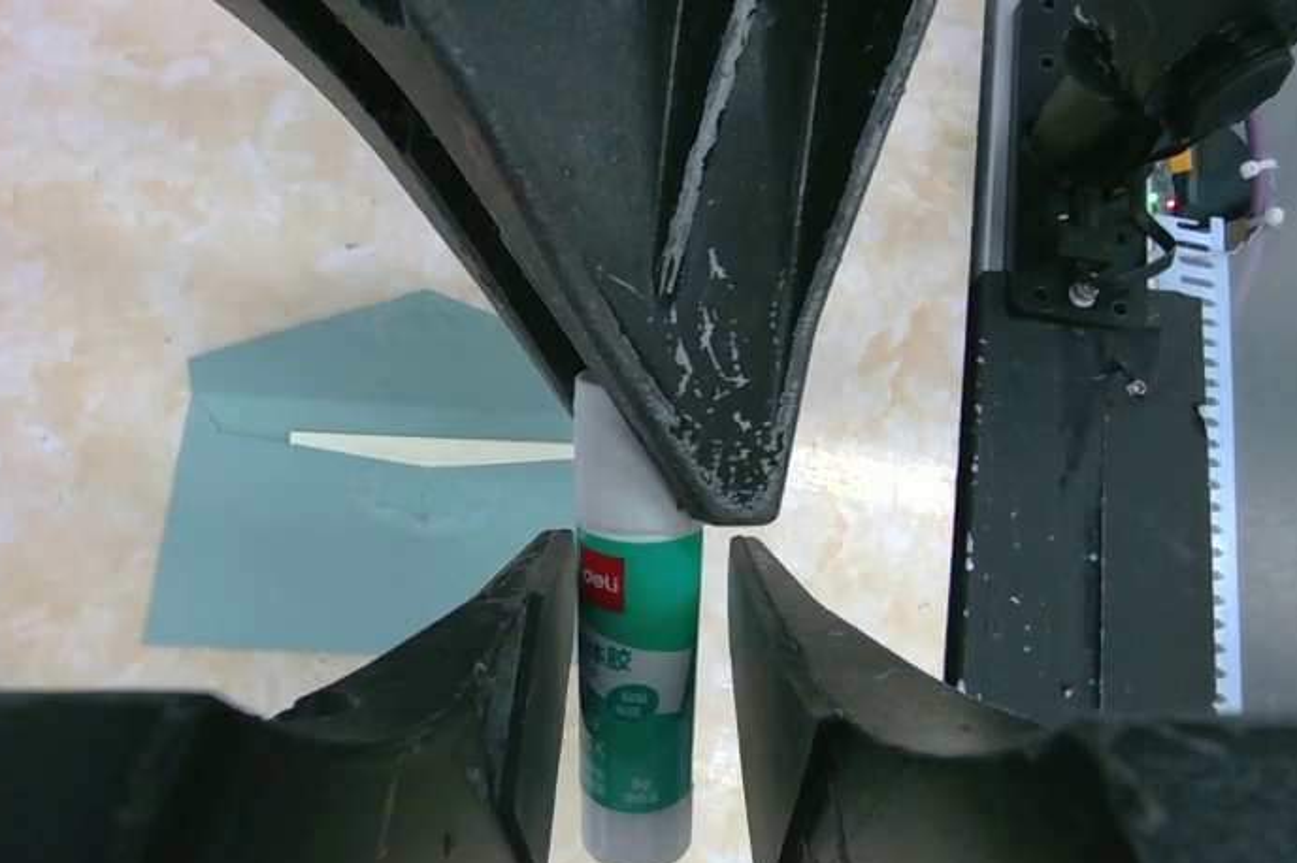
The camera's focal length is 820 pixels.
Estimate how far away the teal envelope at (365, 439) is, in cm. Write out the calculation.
Physical size ≈ 15.8 cm
Edges: (356, 653), (372, 306)
Size in pixels = √((372 - 356)² + (653 - 306)²) = 347 px
Depth = focal length × physical size / size in pixels = 820 × 15.8 / 347 = 37.3 cm
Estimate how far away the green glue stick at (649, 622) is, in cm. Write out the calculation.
Physical size ≈ 1.8 cm
Edges: (579, 624), (698, 622)
Size in pixels = √((698 - 579)² + (624 - 622)²) = 119 px
Depth = focal length × physical size / size in pixels = 820 × 1.8 / 119 = 12.4 cm
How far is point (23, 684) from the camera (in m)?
0.330
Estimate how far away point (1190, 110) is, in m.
0.325
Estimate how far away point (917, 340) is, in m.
0.400
